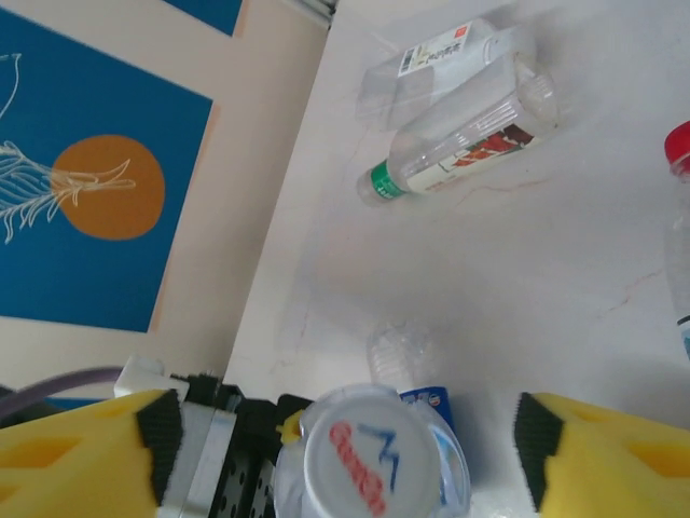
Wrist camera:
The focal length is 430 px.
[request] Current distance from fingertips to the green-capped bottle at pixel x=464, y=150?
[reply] about 279 millimetres
